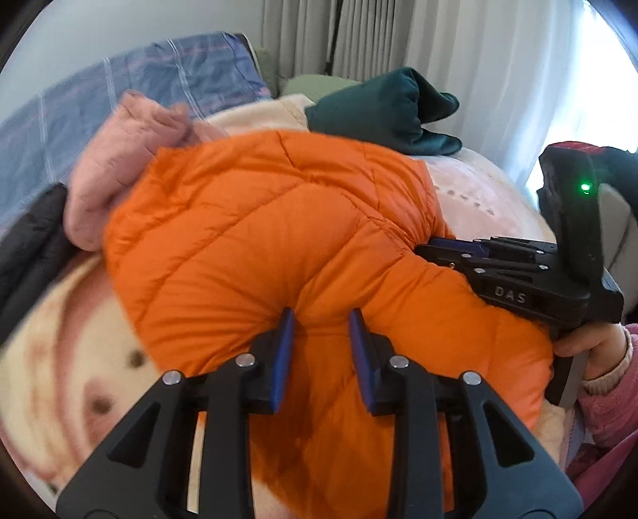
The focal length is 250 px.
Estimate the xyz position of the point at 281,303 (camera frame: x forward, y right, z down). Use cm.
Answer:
(11.9, -1.8, 2.5)

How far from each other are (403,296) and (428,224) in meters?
0.10

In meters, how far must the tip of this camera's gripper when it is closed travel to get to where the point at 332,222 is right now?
0.05

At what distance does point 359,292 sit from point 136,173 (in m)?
0.27

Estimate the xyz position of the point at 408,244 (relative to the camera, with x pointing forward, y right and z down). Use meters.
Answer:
(0.173, 0.067, -0.007)

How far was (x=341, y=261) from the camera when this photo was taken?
0.13m

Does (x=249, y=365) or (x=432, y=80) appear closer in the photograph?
(x=249, y=365)

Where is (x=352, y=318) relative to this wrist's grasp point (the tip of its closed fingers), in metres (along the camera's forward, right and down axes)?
(-0.020, 0.016, -0.005)

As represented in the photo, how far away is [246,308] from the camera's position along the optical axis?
110mm

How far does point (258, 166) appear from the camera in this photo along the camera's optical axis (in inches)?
6.33

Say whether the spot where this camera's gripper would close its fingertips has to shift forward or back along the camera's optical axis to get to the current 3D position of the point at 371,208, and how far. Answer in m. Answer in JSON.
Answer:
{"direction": "forward", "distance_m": 0.034}

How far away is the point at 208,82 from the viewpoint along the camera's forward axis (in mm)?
756

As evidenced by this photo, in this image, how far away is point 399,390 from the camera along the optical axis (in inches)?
2.66

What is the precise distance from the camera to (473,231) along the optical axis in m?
0.24

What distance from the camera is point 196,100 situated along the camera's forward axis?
738 mm

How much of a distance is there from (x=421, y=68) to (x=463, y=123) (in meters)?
0.31

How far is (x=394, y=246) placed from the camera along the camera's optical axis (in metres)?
0.14

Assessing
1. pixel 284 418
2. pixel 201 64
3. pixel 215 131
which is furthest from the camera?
pixel 201 64

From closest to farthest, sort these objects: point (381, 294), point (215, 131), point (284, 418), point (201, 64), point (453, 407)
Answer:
point (453, 407) → point (284, 418) → point (381, 294) → point (215, 131) → point (201, 64)

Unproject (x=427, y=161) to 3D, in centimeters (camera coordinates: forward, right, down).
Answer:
(35.7, 18.1, -15.2)

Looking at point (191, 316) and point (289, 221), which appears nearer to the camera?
point (191, 316)

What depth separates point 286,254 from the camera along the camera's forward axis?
12.5 cm

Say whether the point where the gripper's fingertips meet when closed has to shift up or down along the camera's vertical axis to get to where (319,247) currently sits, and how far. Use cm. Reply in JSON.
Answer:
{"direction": "up", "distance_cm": 3.8}

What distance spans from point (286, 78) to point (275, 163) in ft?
4.67

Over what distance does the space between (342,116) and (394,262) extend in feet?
1.19

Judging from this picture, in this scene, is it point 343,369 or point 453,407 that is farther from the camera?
point 343,369

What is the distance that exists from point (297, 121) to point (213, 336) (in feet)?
2.27
